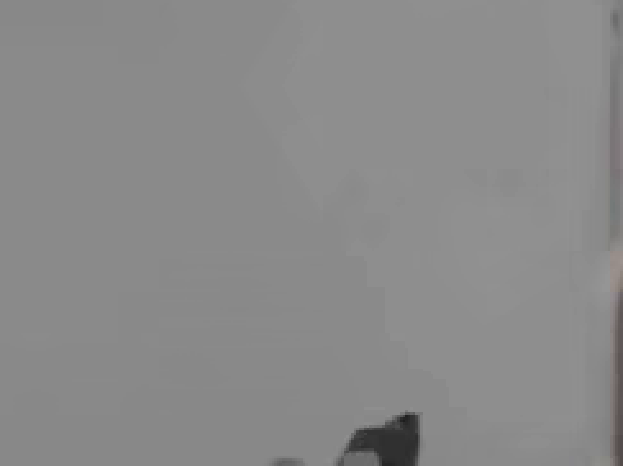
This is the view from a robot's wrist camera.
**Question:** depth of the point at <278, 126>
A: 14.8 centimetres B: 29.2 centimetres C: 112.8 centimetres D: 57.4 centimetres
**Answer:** D

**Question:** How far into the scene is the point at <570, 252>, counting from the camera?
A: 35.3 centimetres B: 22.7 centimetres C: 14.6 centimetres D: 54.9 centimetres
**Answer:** D

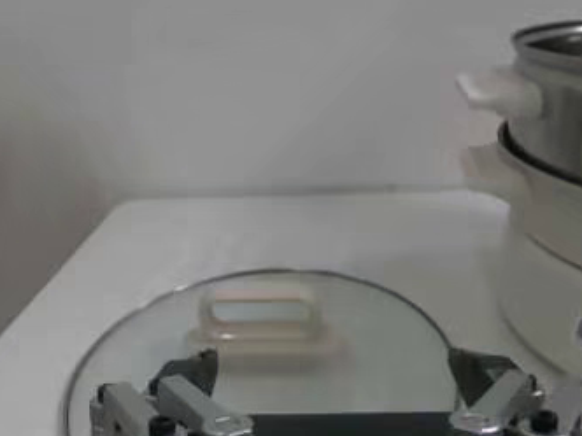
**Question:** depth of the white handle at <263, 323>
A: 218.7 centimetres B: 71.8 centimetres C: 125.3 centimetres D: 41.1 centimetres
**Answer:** D

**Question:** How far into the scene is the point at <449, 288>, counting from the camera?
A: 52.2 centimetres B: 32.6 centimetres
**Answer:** A

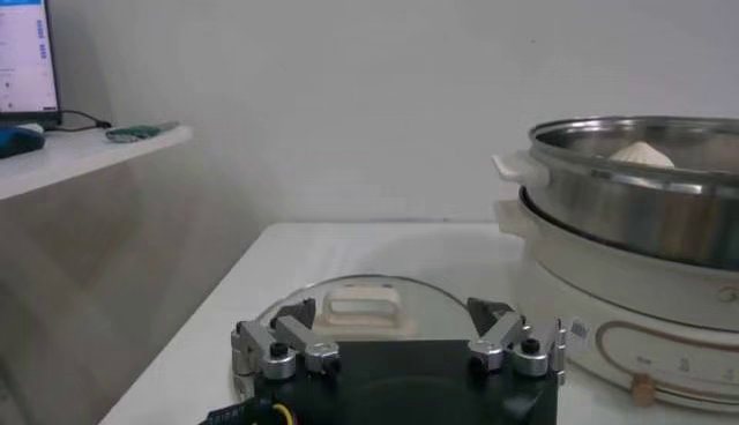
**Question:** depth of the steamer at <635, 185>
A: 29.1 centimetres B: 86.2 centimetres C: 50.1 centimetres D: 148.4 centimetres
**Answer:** A

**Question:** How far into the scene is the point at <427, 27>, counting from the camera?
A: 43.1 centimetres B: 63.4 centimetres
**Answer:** B

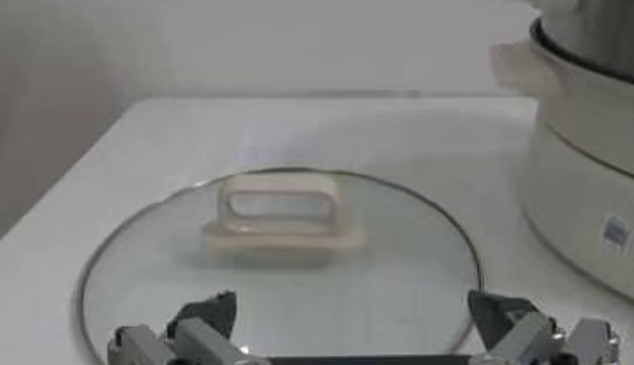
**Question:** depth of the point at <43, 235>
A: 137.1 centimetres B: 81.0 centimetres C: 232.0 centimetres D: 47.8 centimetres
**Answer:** D

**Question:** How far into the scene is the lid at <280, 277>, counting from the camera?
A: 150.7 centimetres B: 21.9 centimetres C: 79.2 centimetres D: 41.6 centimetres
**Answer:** D

